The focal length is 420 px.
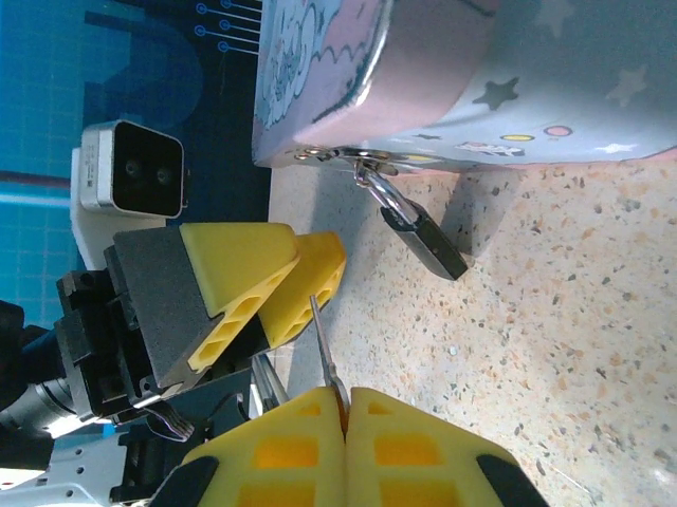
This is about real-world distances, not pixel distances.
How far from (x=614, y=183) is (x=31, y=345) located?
0.832ft

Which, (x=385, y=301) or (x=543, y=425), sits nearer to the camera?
(x=543, y=425)

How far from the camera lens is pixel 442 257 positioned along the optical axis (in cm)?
14.7

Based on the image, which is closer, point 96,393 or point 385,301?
point 96,393

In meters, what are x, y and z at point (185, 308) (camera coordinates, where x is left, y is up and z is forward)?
(0.053, -0.018, 0.142)

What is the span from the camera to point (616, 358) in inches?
3.82

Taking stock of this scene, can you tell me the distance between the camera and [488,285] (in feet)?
0.47

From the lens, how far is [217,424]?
1.529 ft

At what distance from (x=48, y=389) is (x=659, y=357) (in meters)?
0.24

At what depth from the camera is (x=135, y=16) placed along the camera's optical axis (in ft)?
2.20

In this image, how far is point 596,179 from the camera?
0.345 ft

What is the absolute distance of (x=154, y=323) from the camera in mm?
146

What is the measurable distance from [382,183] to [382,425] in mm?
85

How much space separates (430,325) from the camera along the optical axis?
178 millimetres

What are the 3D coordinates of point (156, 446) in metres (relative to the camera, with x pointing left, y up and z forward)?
(0.173, -0.177, 0.385)

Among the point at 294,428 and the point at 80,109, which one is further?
the point at 80,109

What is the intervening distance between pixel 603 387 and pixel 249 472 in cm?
8.7

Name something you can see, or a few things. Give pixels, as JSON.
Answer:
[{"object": "key", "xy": [326, 354]}]
